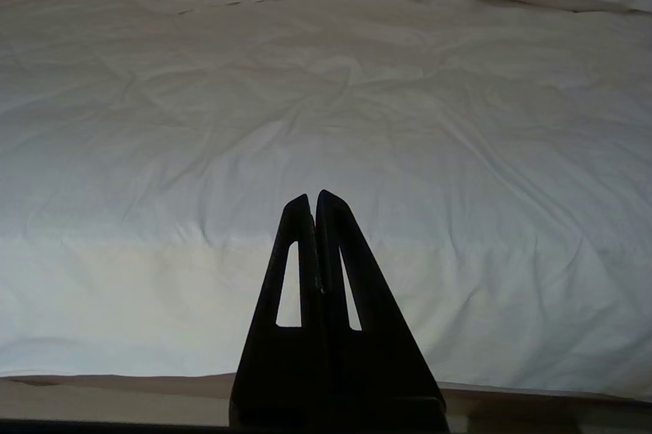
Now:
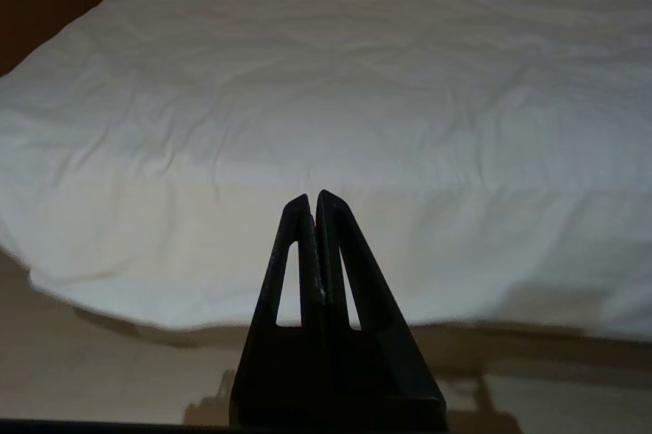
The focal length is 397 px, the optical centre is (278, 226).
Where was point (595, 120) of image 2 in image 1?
[339, 159]
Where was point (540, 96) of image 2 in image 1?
[294, 131]
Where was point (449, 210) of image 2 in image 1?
[179, 263]
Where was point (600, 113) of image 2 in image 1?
[349, 151]
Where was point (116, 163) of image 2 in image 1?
out of view
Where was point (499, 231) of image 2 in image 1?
[239, 285]
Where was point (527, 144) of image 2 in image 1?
[259, 190]
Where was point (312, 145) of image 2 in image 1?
[33, 195]
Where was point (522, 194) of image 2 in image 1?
[248, 247]
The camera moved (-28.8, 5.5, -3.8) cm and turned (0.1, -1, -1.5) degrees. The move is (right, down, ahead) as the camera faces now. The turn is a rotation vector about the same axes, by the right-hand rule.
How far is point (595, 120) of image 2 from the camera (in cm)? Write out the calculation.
Same point in image 1: (339, 159)
Lens distortion: small
Corrected for the turn = (339, 159) rotated by (-0.1, 1, 1.5) degrees = (348, 161)
Disparity in x = 348 - 595 = -247 px
Pixels from centre = 348 - 278 = 70 px
Depth = (focal length · move right - pixels from centre · move ahead) / disparity = (397 · (-28.8) - 70 · (-3.8)) / (-247) = (-11433.6 - (-266)) / (-247) = -11167.6 / (-247) = 45.2 cm
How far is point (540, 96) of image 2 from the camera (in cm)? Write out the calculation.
Same point in image 1: (294, 131)
Lens distortion: small
Corrected for the turn = (294, 131) rotated by (-0.1, 1, 1.5) degrees = (303, 132)
Disparity in x = 303 - 540 = -237 px
Pixels from centre = 303 - 278 = 25 px
Depth = (focal length · move right - pixels from centre · move ahead) / disparity = (397 · (-28.8) - 25 · (-3.8)) / (-237) = (-11433.6 - (-95)) / (-237) = -11338.6 / (-237) = 47.8 cm
